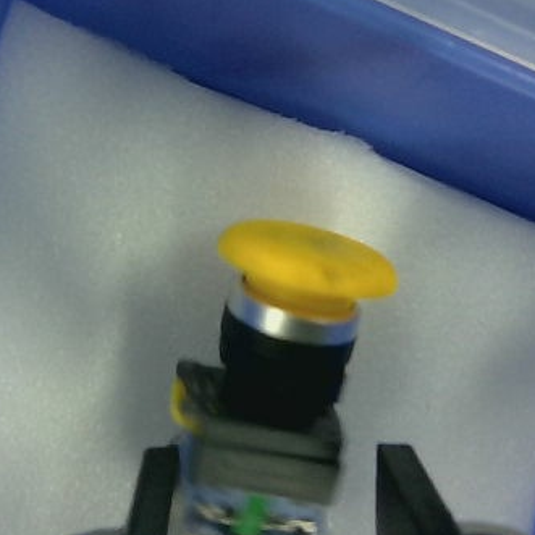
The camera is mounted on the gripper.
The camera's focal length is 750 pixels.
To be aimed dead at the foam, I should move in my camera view up.
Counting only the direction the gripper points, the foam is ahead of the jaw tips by 1.0 inches.
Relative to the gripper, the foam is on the left.
